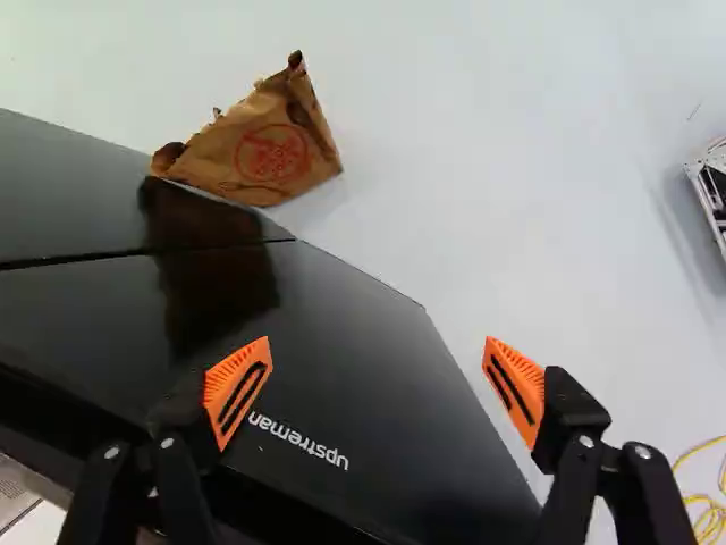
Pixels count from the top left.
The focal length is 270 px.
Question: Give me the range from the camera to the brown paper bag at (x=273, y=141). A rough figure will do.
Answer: 648 millimetres

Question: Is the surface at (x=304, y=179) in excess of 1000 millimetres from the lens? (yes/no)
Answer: no

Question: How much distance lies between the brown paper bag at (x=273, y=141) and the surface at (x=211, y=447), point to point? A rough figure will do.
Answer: 693 millimetres

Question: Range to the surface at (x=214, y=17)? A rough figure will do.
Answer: 793 millimetres

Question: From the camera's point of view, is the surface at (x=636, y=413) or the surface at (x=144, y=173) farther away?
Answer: the surface at (x=636, y=413)

